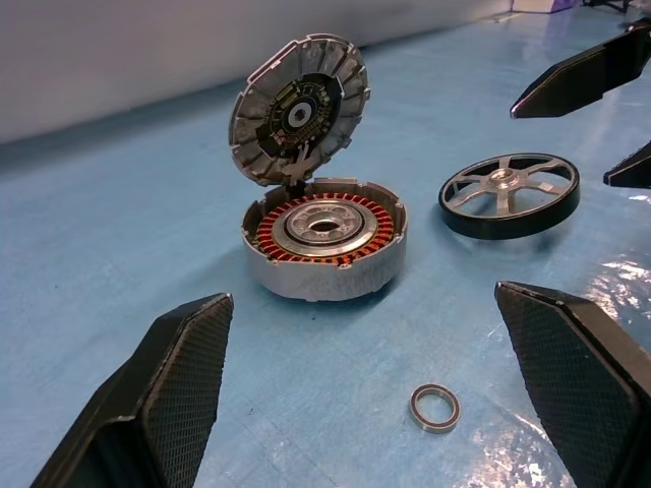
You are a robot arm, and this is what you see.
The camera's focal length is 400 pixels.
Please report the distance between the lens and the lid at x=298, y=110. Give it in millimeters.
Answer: 222
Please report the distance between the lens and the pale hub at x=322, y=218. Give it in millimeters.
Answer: 236
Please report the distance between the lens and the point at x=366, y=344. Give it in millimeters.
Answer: 197
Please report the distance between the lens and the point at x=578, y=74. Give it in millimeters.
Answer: 205
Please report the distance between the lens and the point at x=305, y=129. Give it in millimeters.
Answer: 235
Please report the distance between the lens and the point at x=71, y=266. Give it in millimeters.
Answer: 259
